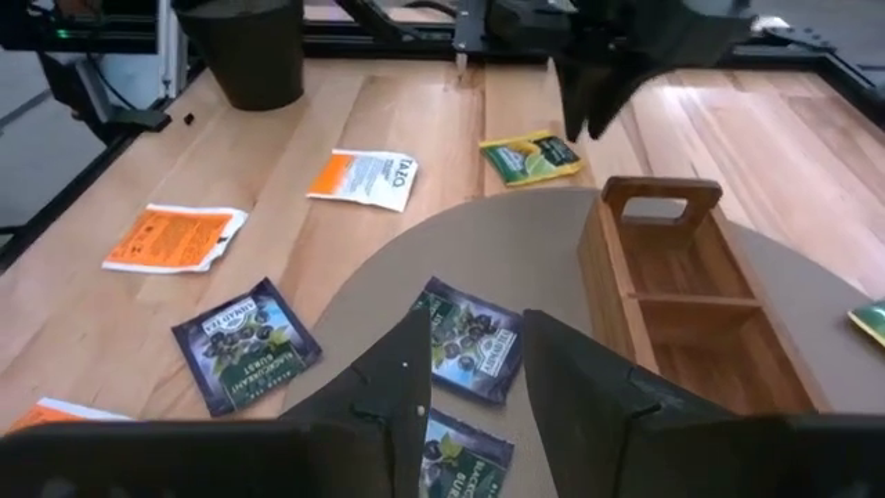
Nearest to the fingers out of the yellow-green tea packet located at (533, 158) and the wooden tray located at (681, 316)?
the wooden tray
